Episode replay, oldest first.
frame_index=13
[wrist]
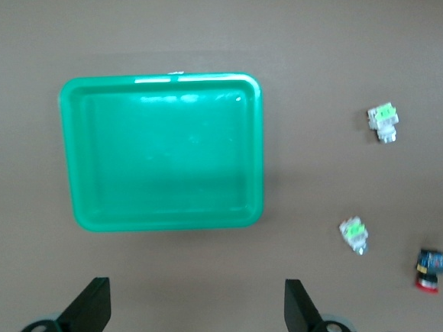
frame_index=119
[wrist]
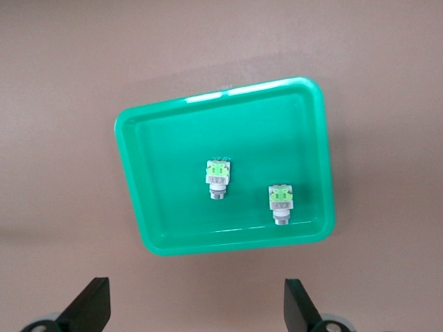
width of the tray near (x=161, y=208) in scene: 0.335 metres
